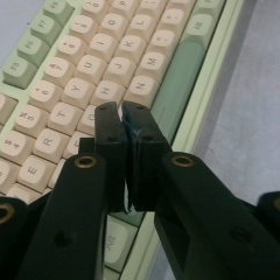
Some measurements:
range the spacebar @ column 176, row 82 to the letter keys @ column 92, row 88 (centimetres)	5
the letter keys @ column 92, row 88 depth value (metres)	0.16
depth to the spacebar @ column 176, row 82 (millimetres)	149
